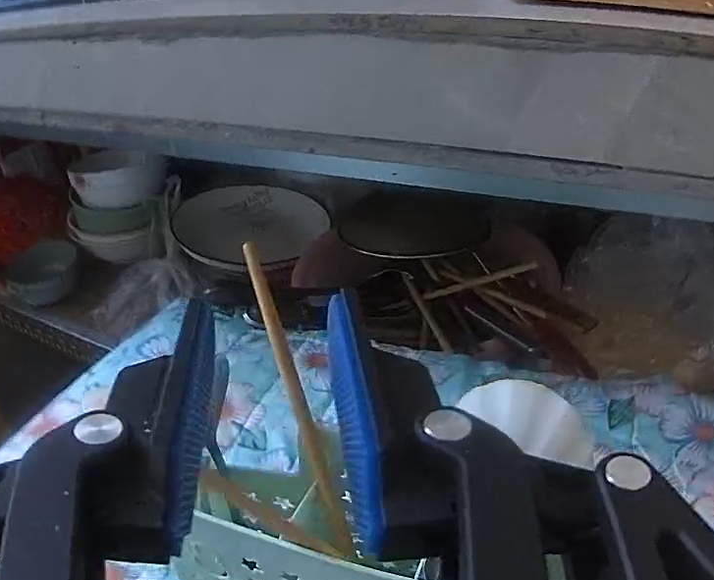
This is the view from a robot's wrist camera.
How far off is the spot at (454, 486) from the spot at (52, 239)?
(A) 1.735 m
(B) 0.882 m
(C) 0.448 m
B
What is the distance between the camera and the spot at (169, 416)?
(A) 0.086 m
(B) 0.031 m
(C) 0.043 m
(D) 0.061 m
A
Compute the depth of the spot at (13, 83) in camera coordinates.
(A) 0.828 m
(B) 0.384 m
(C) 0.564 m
B
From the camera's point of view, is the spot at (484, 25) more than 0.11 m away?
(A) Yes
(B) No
A
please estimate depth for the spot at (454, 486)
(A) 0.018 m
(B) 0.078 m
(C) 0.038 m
B
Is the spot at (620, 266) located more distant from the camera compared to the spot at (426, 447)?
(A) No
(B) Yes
B
